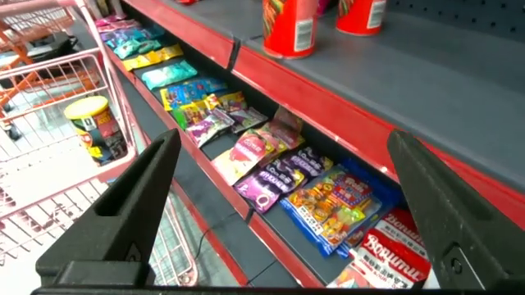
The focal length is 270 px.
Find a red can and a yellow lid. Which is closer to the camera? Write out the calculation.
Red can: at (362, 12), depth: about 36.7 cm
Yellow lid: at (90, 106), depth: about 46.4 cm
Compare the depths: 36.7 < 46.4
Answer: red can
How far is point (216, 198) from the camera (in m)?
1.19
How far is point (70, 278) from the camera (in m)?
0.06
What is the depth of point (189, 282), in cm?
94.9
